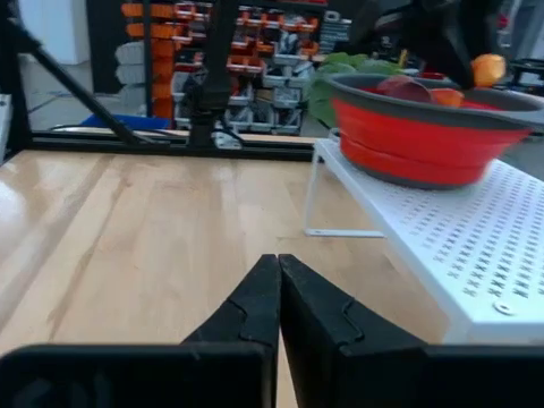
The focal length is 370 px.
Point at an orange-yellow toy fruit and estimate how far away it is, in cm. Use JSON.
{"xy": [489, 64], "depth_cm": 32.1}
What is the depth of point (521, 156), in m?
3.953
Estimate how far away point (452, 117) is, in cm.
27.5
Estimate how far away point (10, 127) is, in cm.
69.9
